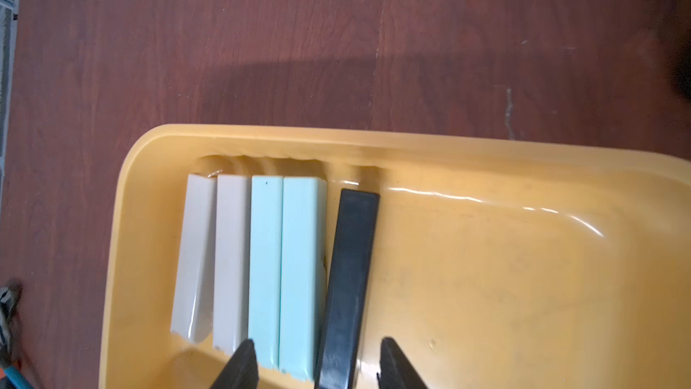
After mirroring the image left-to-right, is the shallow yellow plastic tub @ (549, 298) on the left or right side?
Left
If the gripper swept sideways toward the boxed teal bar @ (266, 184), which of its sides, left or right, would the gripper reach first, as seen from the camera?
Right
